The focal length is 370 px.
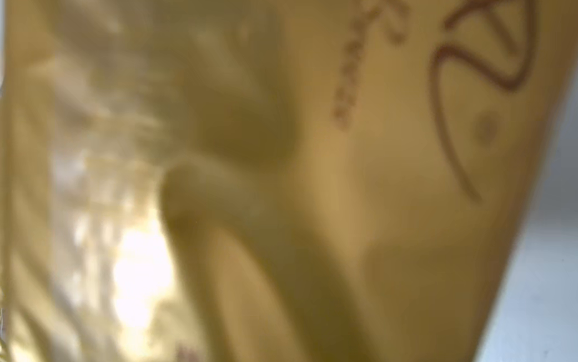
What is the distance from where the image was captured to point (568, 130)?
0.254m

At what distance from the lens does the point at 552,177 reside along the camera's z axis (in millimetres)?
253

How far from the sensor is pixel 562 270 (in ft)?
0.818

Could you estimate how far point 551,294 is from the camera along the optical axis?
24.9cm

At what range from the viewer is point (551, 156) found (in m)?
0.254

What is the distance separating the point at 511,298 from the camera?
251 mm
